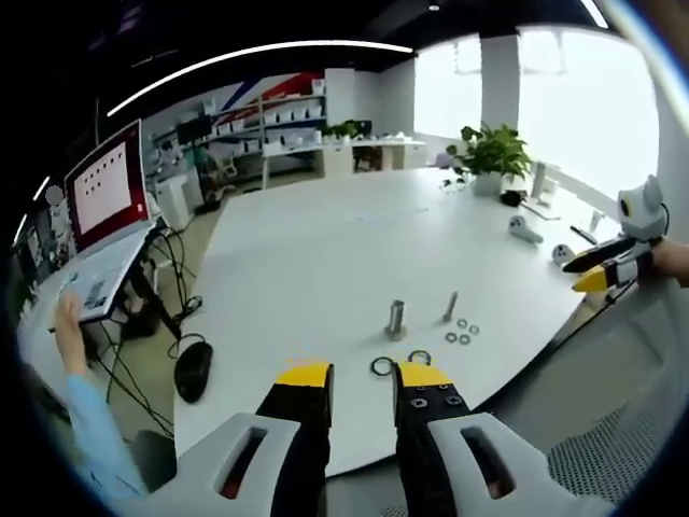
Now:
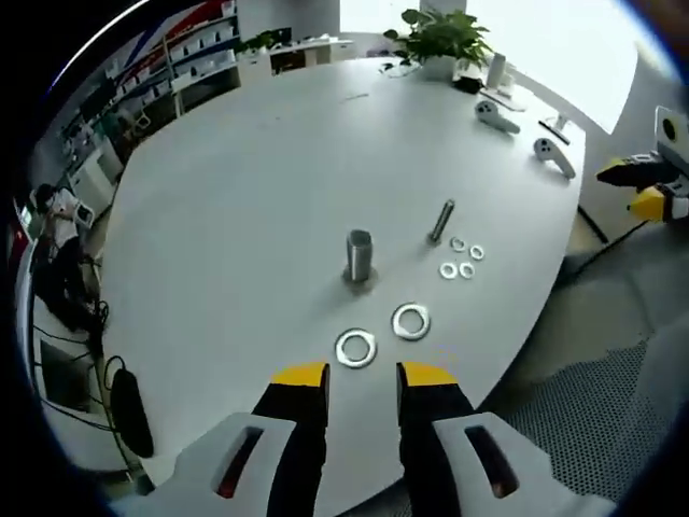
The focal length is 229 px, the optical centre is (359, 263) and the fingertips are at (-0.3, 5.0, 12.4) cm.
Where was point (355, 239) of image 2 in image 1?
[396, 304]
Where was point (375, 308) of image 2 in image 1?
[399, 351]
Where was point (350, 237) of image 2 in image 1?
[393, 303]
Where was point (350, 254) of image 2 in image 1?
[392, 313]
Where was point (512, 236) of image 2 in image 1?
[508, 321]
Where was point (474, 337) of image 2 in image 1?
[460, 378]
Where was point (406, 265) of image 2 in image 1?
[425, 329]
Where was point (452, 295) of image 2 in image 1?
[452, 352]
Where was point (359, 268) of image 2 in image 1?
[395, 321]
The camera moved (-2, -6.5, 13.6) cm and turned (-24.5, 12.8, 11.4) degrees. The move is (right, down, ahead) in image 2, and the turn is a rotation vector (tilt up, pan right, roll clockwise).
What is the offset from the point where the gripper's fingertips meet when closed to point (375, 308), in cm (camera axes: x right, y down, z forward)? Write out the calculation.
Match in image 1: (399, 351)
Lens distortion: too large to triangulate
Estimated depth ~ 20.8 cm
Right of the camera = (x - centre x) * depth / focal length = (375 - 359) * 20.8 / 229 = 1.5 cm
Down from the camera = (y - centre y) * depth / focal length = (308 - 263) * 20.8 / 229 = 4.1 cm
From the fingertips = (right, down, depth) - fingertips = (1.5, 4.1, 20.8) - (-0.3, 5.0, 12.4) = (1.8, -0.9, 8.4) cm
Would the fingertips close on that exact spot? no
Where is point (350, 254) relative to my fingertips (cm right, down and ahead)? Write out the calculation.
Match in image 1: (392, 313)
Lens distortion: small
With the camera's turn undone = (392, 313) rotated by (24.5, -12.8, -11.4) degrees = (339, 211)
Shift in y = 211 - 254 = -43 px
Pixels from centre = 211 - 263 = -52 px
Depth = (focal length * move down - pixels from centre * move ahead) / shift = (229 * (-6.5) - (-52) * 13.6) / (-43) = (-1488.5 - (-707.2)) / (-43) = -781.3 / (-43) = 18.2 cm
Right of the camera = (x - centre x) * depth / focal length = (350 - 359) * 18.2 / 229 = -0.7 cm
Down from the camera = (y - centre y) * depth / focal length = (254 - 263) * 18.2 / 229 = -0.7 cm
From the fingertips = (right, down, depth) - fingertips = (-0.7, -0.7, 18.2) - (-0.3, 5.0, 12.4) = (-0.4, -5.7, 5.8) cm
Would the fingertips close on that exact spot? no
